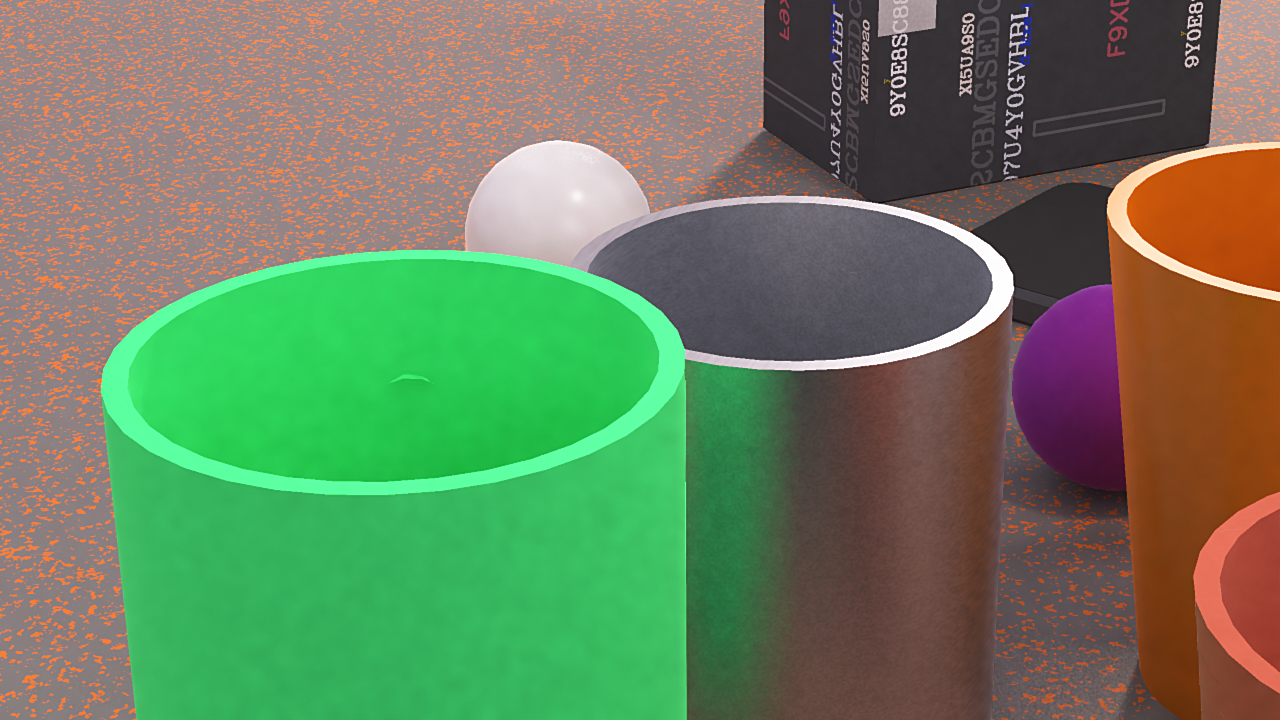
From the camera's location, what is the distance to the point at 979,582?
1.305 ft

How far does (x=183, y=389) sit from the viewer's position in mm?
323

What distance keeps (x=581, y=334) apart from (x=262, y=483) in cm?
6.3

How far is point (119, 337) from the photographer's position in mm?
572

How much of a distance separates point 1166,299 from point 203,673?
0.549 ft

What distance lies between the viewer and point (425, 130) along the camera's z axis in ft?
2.267

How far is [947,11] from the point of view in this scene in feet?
2.051

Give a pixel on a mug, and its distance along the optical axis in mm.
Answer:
[832,455], 371 mm

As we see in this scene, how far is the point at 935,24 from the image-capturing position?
2.051 feet

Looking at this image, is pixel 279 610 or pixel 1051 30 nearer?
pixel 279 610

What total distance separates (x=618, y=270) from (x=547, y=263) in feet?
0.264

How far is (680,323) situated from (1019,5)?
236mm

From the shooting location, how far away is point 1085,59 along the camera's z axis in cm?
64.7

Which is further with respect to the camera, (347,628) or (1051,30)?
(1051,30)

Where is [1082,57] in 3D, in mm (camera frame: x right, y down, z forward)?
(109, -75, 646)

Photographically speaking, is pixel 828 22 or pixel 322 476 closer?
pixel 322 476

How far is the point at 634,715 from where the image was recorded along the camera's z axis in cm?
30.4

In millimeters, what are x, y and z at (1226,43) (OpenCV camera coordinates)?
(168, -91, 750)
